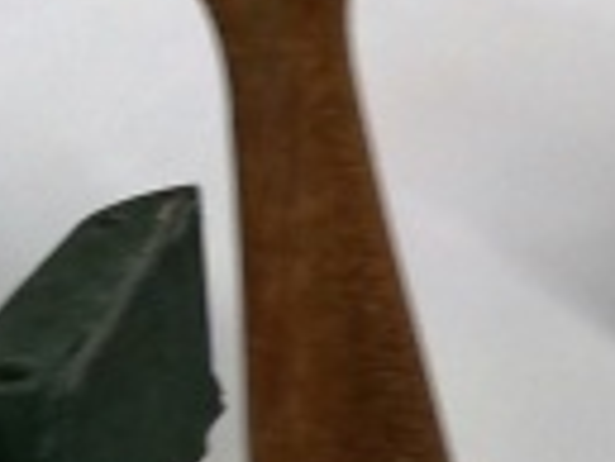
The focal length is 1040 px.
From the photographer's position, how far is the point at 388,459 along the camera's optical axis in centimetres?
13.6

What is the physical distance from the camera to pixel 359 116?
134 mm

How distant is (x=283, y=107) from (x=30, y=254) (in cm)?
22.0

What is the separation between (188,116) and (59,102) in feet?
0.183

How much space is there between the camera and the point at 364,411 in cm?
13.5

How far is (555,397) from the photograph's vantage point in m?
0.254

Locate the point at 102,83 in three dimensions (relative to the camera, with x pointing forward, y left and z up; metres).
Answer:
(0.416, 0.078, 0.058)

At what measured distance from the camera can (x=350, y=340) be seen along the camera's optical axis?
0.134 metres

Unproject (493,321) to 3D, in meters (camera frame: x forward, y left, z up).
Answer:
(0.278, -0.051, -0.025)

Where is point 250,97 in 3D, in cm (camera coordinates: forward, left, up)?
(13.3, 0.7, 1.7)

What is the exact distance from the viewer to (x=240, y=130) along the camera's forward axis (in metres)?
0.136

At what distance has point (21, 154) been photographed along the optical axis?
0.383m

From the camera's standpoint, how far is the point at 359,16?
42.7cm

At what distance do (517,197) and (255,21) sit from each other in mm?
201

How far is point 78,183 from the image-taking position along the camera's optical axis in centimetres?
36.3

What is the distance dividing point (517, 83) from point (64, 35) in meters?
0.199

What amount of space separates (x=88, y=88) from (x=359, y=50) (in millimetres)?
106
